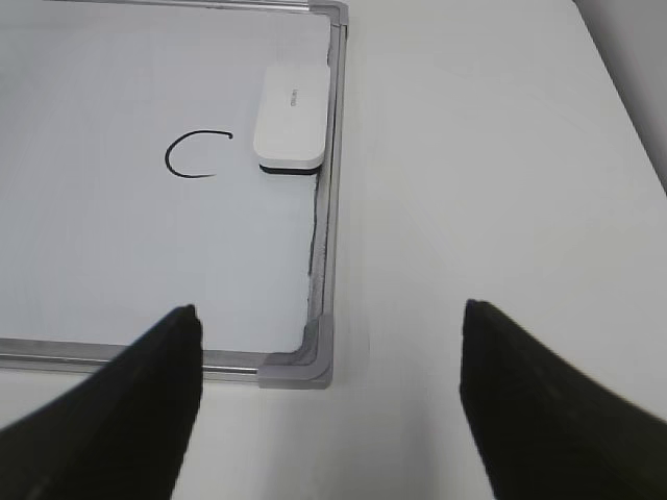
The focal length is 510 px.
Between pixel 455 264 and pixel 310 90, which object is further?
pixel 310 90

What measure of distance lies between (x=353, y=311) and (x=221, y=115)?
0.236 m

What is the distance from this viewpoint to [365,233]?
0.412m

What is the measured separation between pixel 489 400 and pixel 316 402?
241 millimetres

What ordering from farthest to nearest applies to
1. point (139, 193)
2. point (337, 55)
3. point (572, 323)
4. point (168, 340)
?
1. point (337, 55)
2. point (139, 193)
3. point (572, 323)
4. point (168, 340)

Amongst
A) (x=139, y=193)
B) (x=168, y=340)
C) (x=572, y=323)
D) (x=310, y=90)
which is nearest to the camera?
(x=168, y=340)

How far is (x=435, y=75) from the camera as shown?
21.24 inches

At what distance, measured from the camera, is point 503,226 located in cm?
42.0

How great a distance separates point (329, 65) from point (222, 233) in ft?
0.773

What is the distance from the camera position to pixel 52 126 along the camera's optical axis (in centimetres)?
46.9

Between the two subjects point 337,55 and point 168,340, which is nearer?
point 168,340

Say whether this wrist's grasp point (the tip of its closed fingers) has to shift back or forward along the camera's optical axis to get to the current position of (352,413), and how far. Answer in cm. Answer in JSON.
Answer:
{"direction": "forward", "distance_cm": 20.5}

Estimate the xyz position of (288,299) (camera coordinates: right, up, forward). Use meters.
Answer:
(-0.034, -0.049, 0.365)

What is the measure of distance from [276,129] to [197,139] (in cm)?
7.9

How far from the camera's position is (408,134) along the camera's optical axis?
483mm

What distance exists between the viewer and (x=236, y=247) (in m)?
0.392

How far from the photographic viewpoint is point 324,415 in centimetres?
32.5

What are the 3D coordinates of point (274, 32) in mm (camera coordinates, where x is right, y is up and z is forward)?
(-68, 219, 567)

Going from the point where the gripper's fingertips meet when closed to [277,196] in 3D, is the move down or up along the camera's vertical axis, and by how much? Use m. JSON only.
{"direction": "up", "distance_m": 0.054}

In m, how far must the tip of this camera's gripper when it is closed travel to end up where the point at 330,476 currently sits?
0.218

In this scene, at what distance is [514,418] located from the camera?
94 millimetres

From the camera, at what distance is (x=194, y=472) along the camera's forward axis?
304mm

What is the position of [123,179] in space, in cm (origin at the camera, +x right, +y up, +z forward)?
(-17.8, 4.3, 43.1)

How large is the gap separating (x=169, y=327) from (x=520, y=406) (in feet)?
0.223

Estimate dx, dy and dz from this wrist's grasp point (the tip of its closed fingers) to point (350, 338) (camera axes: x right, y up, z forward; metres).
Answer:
(0.011, -0.049, 0.236)

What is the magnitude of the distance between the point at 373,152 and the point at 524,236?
151 mm
